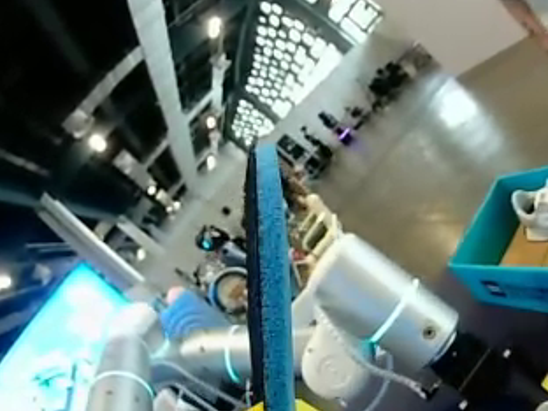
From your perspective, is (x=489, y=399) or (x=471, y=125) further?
(x=471, y=125)

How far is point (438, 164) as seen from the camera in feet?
13.088

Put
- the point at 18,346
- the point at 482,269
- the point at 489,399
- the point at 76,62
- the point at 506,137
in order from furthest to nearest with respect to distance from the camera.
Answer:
1. the point at 76,62
2. the point at 506,137
3. the point at 18,346
4. the point at 482,269
5. the point at 489,399

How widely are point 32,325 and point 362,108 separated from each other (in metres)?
7.189

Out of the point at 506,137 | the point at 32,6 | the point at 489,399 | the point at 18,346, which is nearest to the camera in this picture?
the point at 489,399

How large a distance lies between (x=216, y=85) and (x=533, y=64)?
21.016ft

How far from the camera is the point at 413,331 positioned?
1.292 feet

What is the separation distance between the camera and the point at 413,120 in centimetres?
594.0

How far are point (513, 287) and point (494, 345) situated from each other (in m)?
0.140

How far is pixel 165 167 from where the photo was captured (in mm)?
7942

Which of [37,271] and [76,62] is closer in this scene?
[76,62]

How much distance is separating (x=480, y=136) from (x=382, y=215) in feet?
5.121

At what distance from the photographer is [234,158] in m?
8.042

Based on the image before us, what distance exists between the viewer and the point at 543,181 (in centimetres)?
70.1

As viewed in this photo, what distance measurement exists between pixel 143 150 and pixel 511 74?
23.077ft

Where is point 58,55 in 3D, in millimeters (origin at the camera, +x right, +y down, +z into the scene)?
(-3105, -2329, 4449)

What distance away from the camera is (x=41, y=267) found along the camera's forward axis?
6393 millimetres

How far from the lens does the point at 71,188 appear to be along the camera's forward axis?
658.2 cm

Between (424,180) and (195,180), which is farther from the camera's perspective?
(195,180)

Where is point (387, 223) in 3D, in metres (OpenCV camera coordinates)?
(1.286, 0.188, 4.073)

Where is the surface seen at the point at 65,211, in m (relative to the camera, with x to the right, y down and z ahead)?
(-3.952, -0.021, 6.263)

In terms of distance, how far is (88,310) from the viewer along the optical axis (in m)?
1.681

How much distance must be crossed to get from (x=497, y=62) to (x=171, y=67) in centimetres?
565.8
